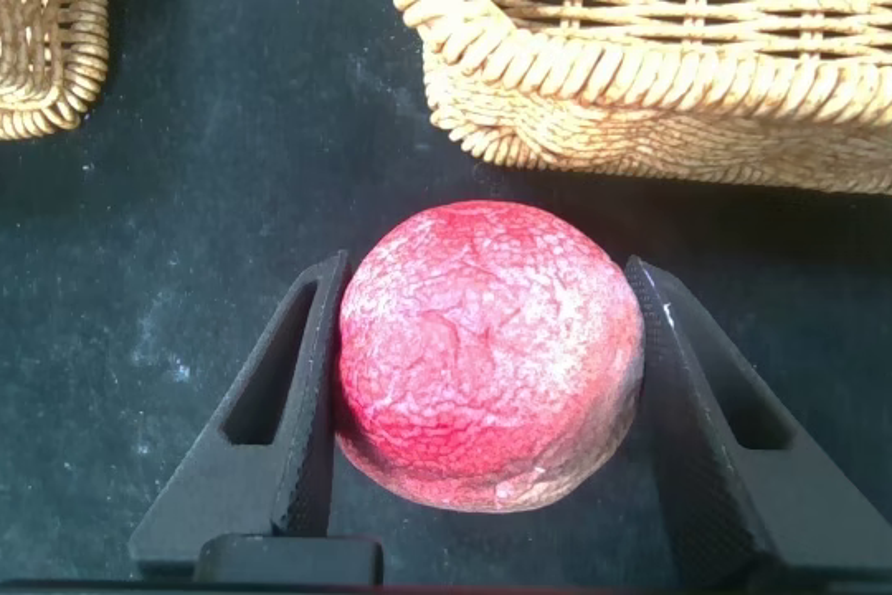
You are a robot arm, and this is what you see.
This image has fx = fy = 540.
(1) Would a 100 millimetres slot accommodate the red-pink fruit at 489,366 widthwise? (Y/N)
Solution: Y
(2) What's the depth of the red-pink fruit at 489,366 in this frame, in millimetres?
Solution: 92 millimetres
